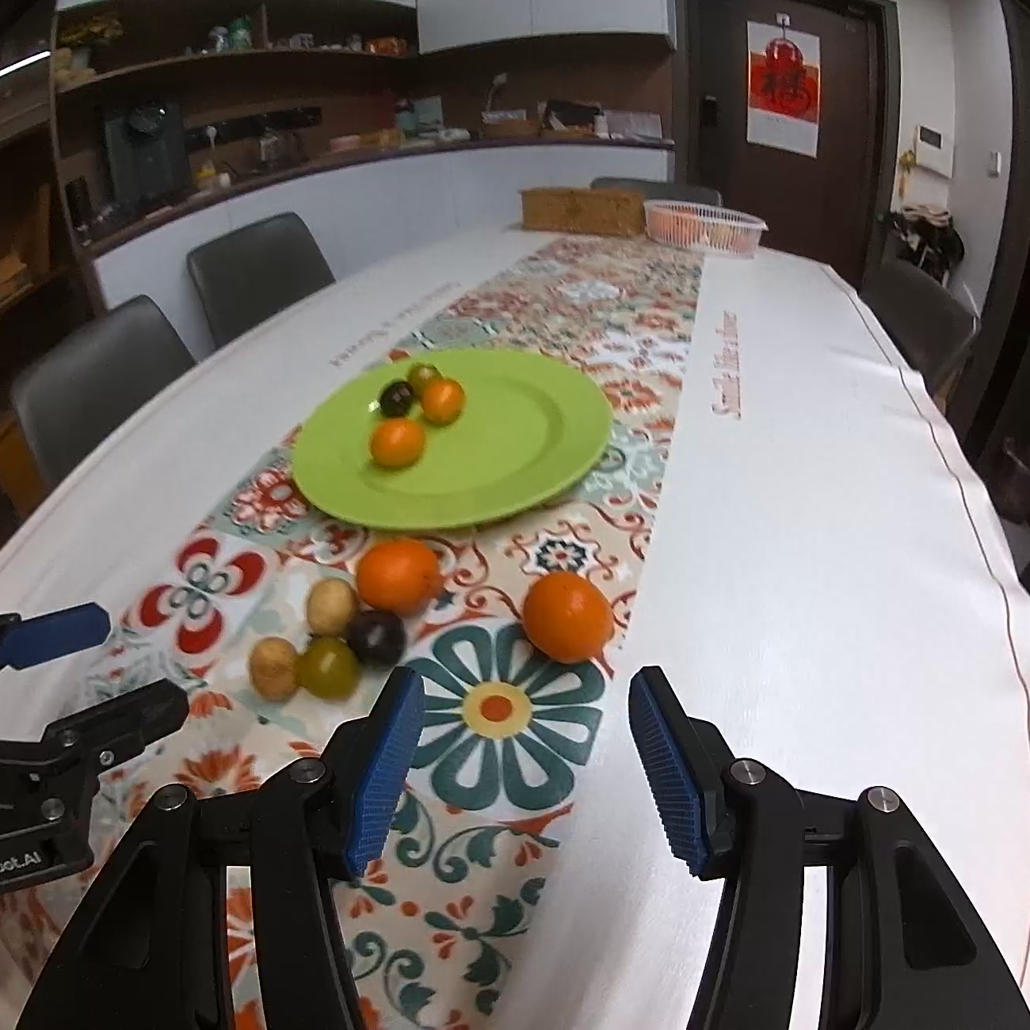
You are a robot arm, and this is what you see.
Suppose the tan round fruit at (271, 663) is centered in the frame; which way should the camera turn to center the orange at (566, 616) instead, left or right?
Right
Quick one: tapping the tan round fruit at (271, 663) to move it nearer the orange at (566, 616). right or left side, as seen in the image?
Left
